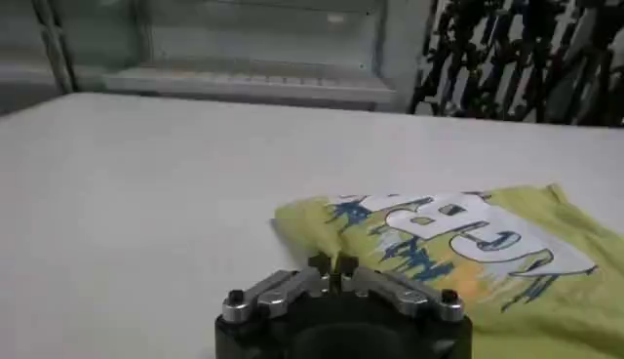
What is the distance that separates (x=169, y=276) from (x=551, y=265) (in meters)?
0.267

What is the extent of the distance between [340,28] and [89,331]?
4.312ft

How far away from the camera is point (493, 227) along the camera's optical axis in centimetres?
26.9

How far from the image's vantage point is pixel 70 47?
2.736 feet

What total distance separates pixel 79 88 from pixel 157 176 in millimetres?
770

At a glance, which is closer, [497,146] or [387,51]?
[497,146]

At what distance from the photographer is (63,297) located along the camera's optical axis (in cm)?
18.9

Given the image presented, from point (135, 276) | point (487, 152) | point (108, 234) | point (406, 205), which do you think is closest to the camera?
point (135, 276)

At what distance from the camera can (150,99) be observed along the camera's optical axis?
21.98 inches

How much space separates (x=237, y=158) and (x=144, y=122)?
0.182 metres

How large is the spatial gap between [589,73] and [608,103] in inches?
5.14

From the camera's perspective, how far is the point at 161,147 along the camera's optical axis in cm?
38.5

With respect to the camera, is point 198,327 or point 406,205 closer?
point 198,327

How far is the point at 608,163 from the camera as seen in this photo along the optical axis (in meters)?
0.451

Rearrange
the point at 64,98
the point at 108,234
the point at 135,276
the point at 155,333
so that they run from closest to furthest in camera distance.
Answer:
the point at 155,333, the point at 135,276, the point at 108,234, the point at 64,98

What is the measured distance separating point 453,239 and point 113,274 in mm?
246

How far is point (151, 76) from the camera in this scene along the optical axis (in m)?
0.976

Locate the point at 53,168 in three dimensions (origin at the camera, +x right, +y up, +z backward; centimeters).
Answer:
(-26.4, 1.5, -32.4)

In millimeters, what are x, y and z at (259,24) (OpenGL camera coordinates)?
(-205, 612, -1238)

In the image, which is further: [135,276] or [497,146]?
[497,146]

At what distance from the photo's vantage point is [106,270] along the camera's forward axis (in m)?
0.210

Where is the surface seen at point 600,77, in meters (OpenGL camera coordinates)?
(1.092, 0.403, -1.217)

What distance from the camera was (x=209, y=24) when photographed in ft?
4.014
